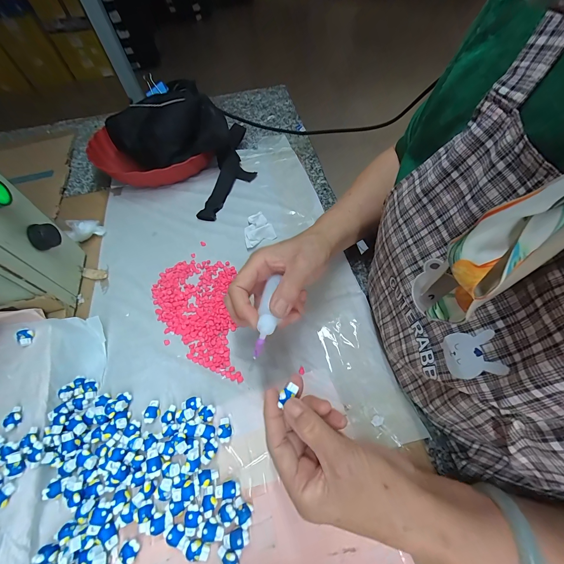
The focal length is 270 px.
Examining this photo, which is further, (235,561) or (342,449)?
(235,561)

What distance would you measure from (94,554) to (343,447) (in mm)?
229

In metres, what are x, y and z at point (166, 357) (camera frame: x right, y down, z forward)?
(-0.138, 0.090, 0.317)

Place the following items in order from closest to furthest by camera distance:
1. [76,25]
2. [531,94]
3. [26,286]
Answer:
[531,94]
[26,286]
[76,25]

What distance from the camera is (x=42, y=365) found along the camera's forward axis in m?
0.305

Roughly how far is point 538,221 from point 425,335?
0.120 metres

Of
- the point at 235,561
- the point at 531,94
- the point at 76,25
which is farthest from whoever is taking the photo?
the point at 76,25

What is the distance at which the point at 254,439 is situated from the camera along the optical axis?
0.870ft

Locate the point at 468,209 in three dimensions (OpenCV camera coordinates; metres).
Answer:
(0.139, -0.054, 0.199)

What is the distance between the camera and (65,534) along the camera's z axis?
230 mm

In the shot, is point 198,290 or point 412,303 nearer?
point 412,303

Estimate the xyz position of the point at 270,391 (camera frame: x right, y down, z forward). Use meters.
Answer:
(-0.010, 0.095, 0.230)

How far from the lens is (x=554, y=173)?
15.6 cm

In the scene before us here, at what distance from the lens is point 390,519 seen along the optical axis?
16.5 centimetres

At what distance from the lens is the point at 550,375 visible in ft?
0.479

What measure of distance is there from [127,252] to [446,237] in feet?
1.384

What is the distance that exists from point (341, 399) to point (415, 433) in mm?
75

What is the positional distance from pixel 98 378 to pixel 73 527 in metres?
0.132

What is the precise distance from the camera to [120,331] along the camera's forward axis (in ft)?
1.120

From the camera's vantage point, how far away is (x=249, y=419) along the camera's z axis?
10.83 inches

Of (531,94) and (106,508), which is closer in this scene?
(531,94)

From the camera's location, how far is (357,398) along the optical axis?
0.282 metres

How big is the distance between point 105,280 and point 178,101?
331 millimetres
